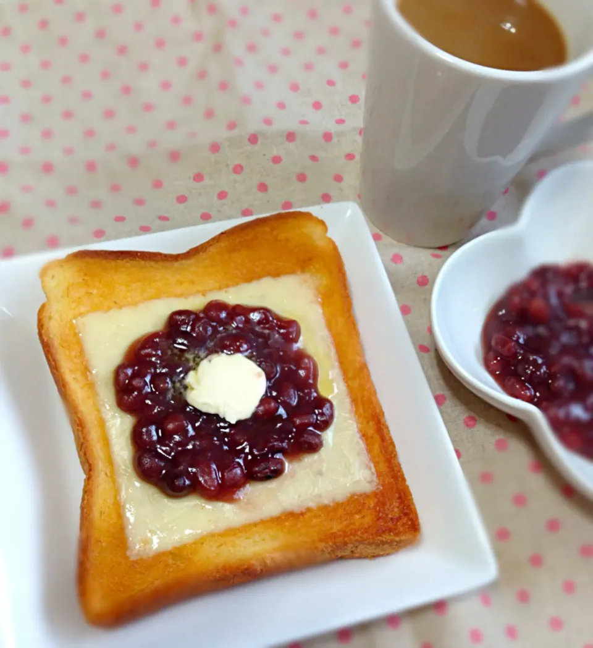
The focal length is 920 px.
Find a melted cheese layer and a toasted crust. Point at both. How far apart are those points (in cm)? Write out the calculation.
Melted cheese layer: pixel (259, 498), depth ≈ 32.5 cm
Toasted crust: pixel (258, 539), depth ≈ 32.4 cm
Gap across the image ≈ 1.4 cm
Depth gap = 32.5 - 32.4 = 0.1 cm
Straight-line distance = √(gap across the image² + depth gap²) = √(1.4² + 0.1²) = 1.4 cm
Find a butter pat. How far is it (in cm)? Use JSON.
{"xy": [226, 386], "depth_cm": 32.4}
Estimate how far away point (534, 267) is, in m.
0.364
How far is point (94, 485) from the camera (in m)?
0.323
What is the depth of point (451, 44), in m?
0.318
